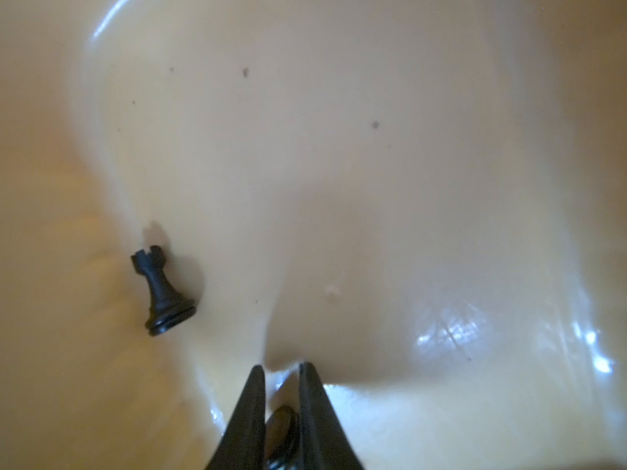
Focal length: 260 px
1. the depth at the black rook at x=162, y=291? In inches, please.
About 3.6 in.
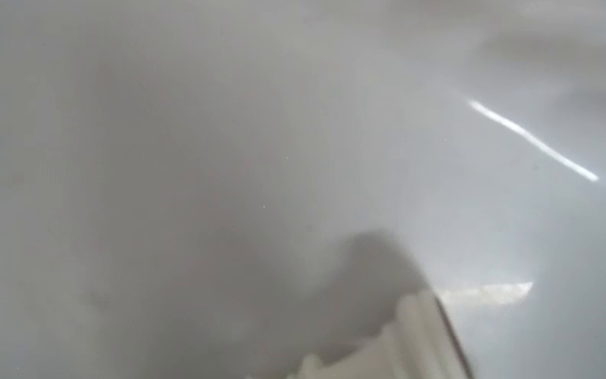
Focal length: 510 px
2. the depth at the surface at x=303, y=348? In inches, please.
About 4.2 in.
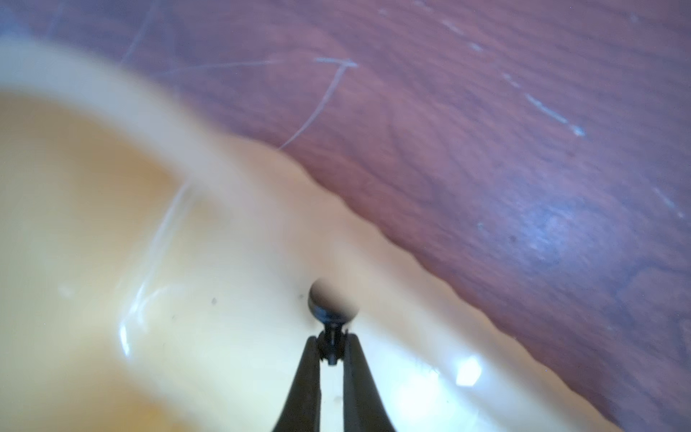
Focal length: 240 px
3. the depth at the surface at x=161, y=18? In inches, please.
About 3.6 in.
